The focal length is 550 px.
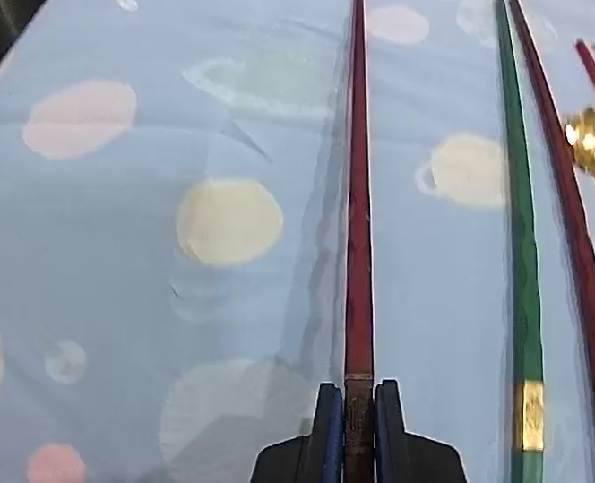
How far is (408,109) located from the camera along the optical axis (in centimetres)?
20.5

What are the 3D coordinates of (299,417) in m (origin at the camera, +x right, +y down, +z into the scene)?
(0.000, 0.048, 0.146)

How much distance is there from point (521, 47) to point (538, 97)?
35 mm

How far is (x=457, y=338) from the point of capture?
6.17 inches

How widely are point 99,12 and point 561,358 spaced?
251mm

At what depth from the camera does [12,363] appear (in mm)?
154

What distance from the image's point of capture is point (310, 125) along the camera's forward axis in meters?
0.200

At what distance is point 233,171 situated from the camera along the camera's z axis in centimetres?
19.0

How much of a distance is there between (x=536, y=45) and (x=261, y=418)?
0.669 ft

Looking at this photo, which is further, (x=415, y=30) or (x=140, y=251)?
(x=415, y=30)

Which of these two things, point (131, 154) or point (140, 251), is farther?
point (131, 154)

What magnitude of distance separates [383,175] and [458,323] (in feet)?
0.192

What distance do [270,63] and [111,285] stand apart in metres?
0.112

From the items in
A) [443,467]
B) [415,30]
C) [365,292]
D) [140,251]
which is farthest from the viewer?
[415,30]

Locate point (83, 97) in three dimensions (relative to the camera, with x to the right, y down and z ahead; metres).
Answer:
(-0.090, -0.060, 0.212)

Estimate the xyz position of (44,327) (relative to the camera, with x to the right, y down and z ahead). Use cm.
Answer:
(-8.1, 2.6, 16.0)

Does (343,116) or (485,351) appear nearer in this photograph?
(485,351)

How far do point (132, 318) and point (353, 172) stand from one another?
0.281 feet

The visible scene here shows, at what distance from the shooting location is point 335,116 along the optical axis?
20.3 cm

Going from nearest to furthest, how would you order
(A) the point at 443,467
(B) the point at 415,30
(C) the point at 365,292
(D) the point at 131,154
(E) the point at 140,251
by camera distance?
(A) the point at 443,467, (C) the point at 365,292, (E) the point at 140,251, (D) the point at 131,154, (B) the point at 415,30

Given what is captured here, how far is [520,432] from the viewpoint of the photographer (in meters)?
0.138

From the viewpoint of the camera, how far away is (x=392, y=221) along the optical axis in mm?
178

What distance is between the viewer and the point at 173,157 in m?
0.194
